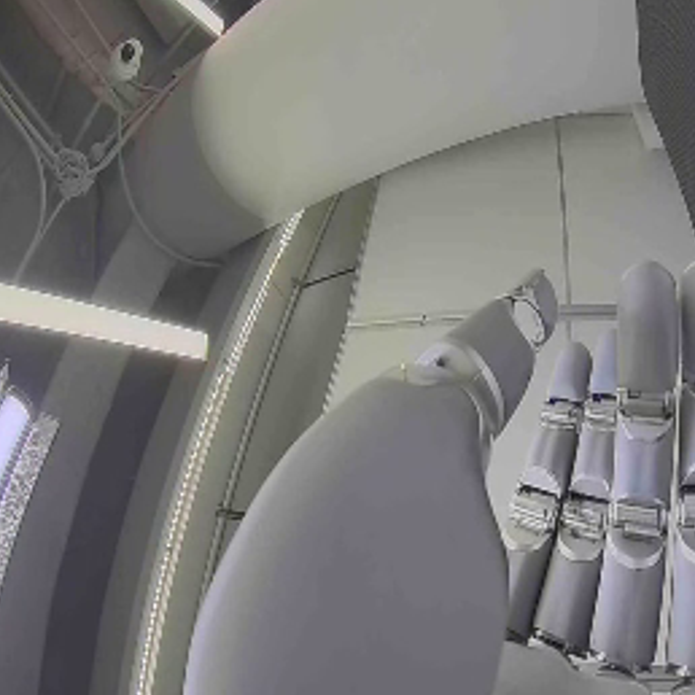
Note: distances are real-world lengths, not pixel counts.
The direct distance between pixel x=564, y=203 and pixel x=556, y=165 works out to 25 centimeters.
Of pixel x=313, y=362 and pixel x=564, y=203, the lower depth value goes to pixel x=564, y=203.
In this image, the depth of pixel x=133, y=491 is roughly 137 centimeters.
Between pixel x=561, y=249 and pixel x=575, y=154, the nearer to the camera turns out to be pixel x=561, y=249.
Pixel x=556, y=165 sits 141 centimeters from the camera.
The z-distance from the camera to pixel x=440, y=165 is 184 centimeters.
